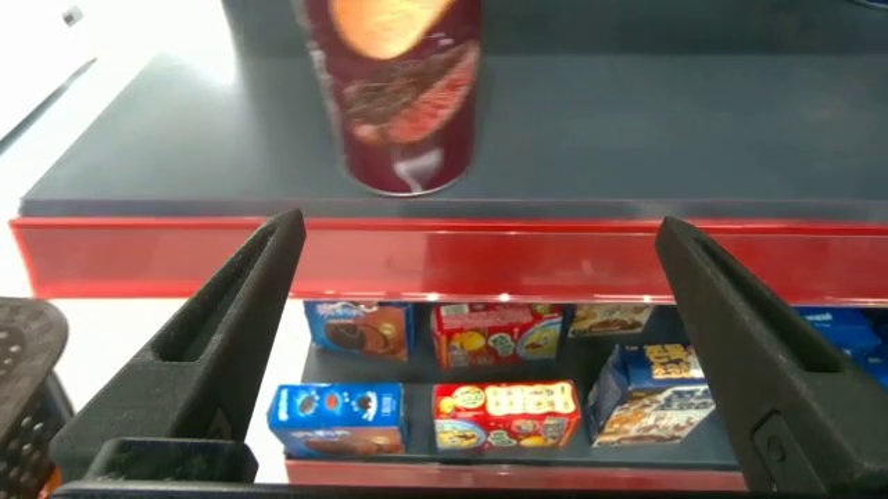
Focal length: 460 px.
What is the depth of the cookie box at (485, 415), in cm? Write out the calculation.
Real size ≈ 13.3 cm
Edge pixels: (435, 417), (579, 413)
Size in the image = √((579 − 435)² + (417 − 413)²) = 144 px
Depth = focal length × real size ÷ size in the image = 460 × 13.3 ÷ 144 = 42.5 cm
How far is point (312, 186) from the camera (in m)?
0.188
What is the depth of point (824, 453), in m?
0.068
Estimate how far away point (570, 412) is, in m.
0.416
